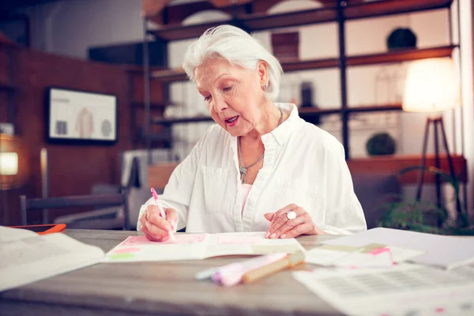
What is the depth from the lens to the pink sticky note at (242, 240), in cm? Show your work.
Edges: (219, 240), (261, 240)
Physical size parallel to the image plane ~ 10.2 cm
Size in pixels = 261 - 219 = 42 px
Focal length ~ 410 px
Depth = focal length * physical size / size in pixels = 410 * 10.2 / 42 = 99.6 cm
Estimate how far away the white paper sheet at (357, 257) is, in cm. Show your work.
Edges: (304, 257), (422, 254)
Physical size parallel to the image plane ~ 22.3 cm
Size in pixels = sqrt((422 - 304)**2 + (257 - 254)**2) = 118 px
Depth = focal length * physical size / size in pixels = 410 * 22.3 / 118 = 77.5 cm
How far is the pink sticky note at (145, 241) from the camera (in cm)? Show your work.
Edges: (122, 241), (205, 237)
Physical size parallel to the image plane ~ 21.2 cm
Size in pixels = sqrt((205 - 122)**2 + (241 - 237)**2) = 83 px
Depth = focal length * physical size / size in pixels = 410 * 21.2 / 83 = 104.7 cm
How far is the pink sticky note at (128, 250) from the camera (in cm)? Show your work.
Edges: (114, 251), (139, 249)
Physical size parallel to the image plane ~ 5.8 cm
Size in pixels = sqrt((139 - 114)**2 + (251 - 249)**2) = 25 px
Depth = focal length * physical size / size in pixels = 410 * 5.8 / 25 = 95.1 cm
